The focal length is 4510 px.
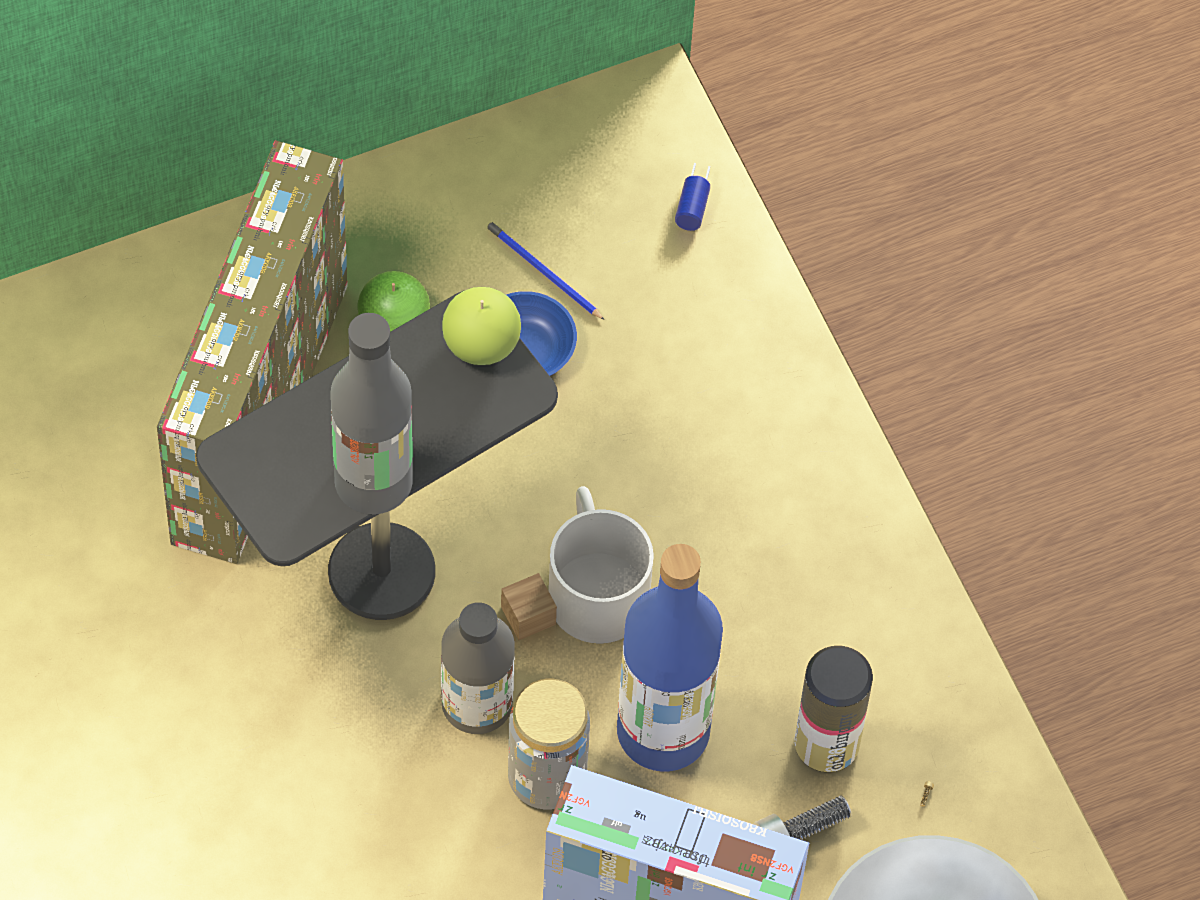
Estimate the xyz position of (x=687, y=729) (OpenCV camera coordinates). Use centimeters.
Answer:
(6.9, 22.1, 356.9)

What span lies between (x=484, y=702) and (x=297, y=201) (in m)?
0.432

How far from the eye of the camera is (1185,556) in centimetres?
479.3

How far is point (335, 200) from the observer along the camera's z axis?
367.5 cm

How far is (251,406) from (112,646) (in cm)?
24.7

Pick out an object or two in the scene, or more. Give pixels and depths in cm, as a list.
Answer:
- pencil (544, 269): 384.2 cm
- cube (528, 606): 366.1 cm

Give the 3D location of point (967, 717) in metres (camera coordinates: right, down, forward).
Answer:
(0.299, 0.218, 3.663)

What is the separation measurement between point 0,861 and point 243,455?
0.397 meters

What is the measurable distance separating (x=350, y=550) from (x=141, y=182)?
1.201ft

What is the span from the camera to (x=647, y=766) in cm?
363.0

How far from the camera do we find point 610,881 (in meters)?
3.350

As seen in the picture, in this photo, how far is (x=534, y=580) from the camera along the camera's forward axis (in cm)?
367.2

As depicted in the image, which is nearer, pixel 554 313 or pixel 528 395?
pixel 528 395

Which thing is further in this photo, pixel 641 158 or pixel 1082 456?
pixel 1082 456

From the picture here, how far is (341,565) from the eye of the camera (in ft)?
12.146

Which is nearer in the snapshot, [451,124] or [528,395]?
[528,395]

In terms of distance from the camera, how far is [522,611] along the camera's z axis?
3659 millimetres

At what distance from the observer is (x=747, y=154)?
16.449 ft
